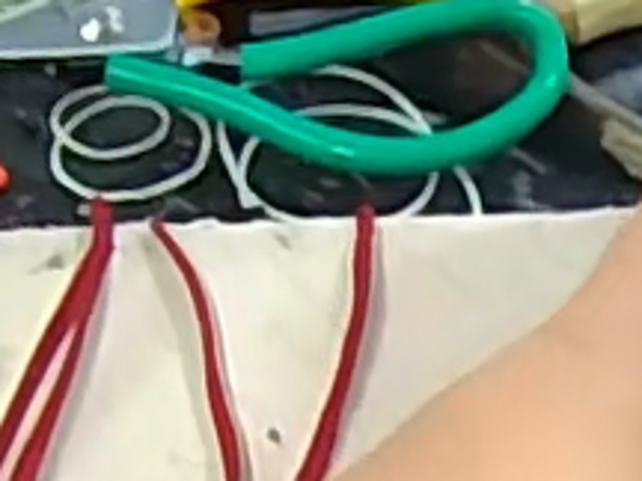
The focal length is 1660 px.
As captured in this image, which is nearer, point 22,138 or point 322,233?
point 322,233

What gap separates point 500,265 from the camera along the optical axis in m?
0.38

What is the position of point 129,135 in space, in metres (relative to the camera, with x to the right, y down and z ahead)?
(-0.052, -0.029, 0.450)

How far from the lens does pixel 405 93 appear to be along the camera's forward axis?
0.46m

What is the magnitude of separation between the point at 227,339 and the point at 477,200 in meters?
0.11

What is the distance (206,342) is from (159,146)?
0.320 ft

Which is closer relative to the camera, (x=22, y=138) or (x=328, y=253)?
(x=328, y=253)

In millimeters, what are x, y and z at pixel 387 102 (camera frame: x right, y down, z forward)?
(19, -39, 466)

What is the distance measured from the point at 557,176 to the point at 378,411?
121 mm

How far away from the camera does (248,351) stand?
36.2cm

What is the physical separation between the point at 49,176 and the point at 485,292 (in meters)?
0.13

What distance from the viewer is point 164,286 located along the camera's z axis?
1.222 ft

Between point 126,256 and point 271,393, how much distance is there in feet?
0.17

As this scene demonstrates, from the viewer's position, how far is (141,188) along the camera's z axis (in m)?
0.43

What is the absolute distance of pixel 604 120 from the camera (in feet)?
1.48

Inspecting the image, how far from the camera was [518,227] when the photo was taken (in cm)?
39.7

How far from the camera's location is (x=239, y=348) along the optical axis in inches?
14.25

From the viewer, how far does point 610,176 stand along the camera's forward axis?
45.2 cm

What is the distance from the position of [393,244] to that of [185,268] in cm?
5.0

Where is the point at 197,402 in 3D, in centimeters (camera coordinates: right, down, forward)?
(-2.6, 3.4, 35.2)
